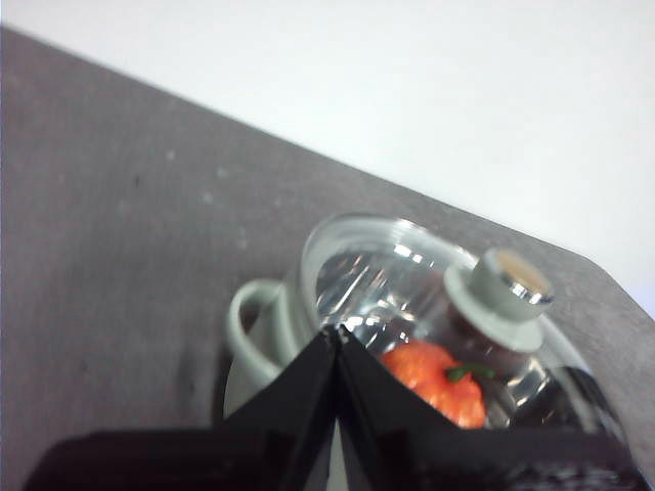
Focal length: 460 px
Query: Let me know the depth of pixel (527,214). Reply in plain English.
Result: It's roughly 102.2 centimeters from the lens.
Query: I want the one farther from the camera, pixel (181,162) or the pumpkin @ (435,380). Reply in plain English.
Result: It's pixel (181,162).
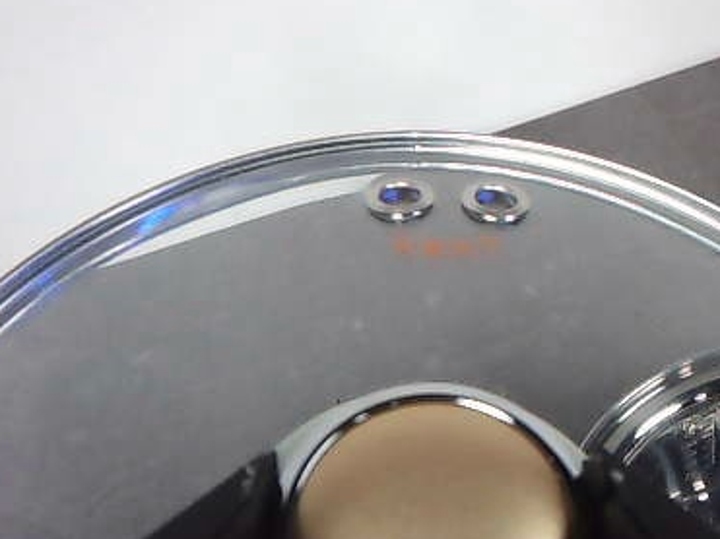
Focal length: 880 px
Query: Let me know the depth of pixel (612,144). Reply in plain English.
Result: It's roughly 82.6 centimeters from the lens.
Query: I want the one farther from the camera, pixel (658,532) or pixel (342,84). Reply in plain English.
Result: It's pixel (342,84).
